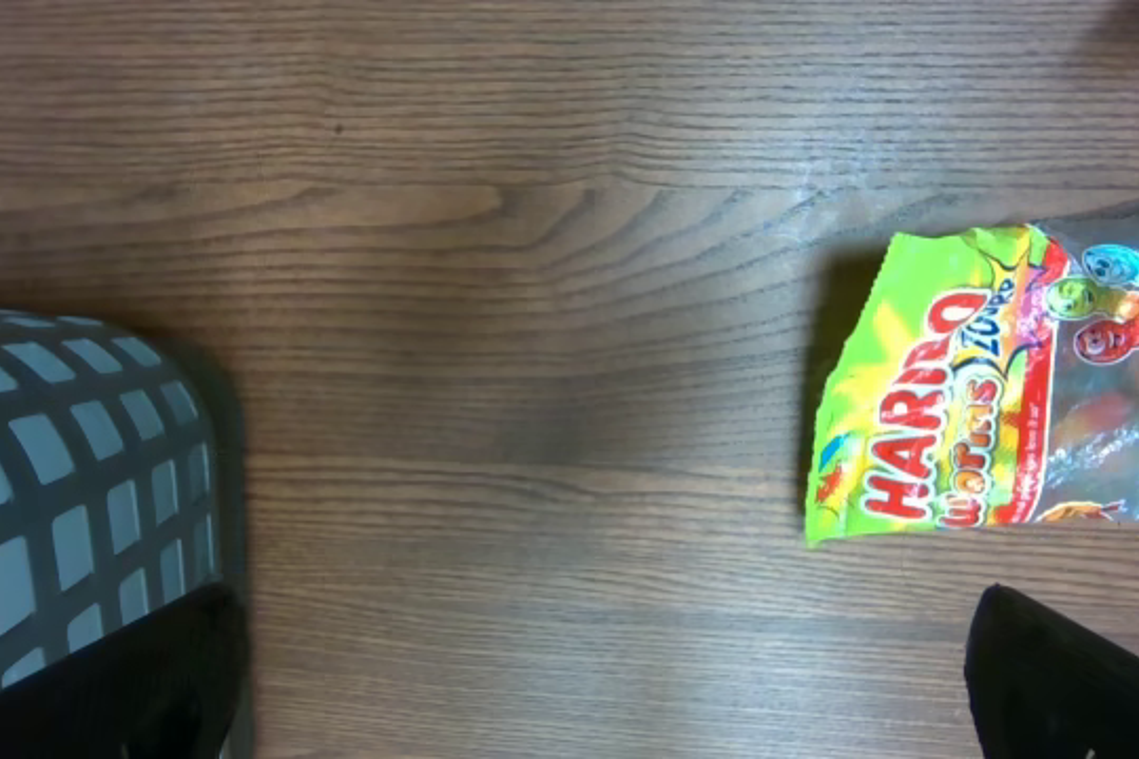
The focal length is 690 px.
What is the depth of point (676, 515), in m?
0.31
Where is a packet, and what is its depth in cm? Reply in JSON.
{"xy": [1019, 386], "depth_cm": 26.5}
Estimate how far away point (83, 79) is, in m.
0.29
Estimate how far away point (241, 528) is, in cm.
33.3
